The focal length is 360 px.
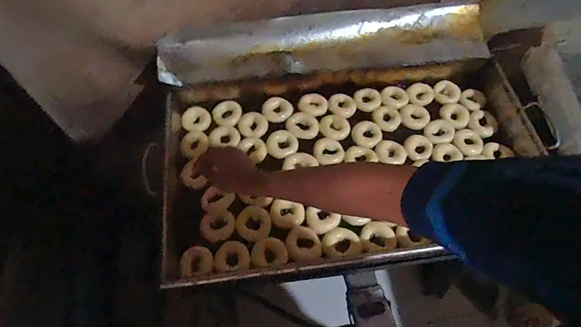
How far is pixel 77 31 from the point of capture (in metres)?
0.794

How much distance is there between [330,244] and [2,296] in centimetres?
86.3

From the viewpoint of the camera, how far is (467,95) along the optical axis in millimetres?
958

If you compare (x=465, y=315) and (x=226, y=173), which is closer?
(x=226, y=173)

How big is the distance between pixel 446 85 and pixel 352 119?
0.918ft

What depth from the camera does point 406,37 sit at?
3.062ft

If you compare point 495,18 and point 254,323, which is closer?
point 495,18

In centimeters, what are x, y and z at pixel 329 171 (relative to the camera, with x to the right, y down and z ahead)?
(6.1, 1.2, 56.1)

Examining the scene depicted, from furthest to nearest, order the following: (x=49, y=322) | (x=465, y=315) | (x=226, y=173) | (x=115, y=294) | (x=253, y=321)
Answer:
(x=465, y=315)
(x=253, y=321)
(x=115, y=294)
(x=49, y=322)
(x=226, y=173)

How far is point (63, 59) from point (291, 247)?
2.214 feet

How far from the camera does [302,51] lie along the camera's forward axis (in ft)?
3.021

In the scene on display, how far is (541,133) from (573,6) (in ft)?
1.746

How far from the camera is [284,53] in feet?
3.024

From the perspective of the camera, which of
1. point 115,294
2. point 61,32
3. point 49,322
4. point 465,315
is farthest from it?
point 465,315

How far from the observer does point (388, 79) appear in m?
0.957

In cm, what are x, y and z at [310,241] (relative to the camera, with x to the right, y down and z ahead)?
(4.5, 17.0, 77.9)

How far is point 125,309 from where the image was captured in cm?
113.4

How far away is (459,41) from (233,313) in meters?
1.143

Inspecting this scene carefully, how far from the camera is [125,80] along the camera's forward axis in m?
0.904

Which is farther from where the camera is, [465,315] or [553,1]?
[465,315]

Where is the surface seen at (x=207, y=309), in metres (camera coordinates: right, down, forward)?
(-0.295, 0.517, 1.267)

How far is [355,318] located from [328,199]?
43.2 cm

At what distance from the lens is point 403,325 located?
1.472m
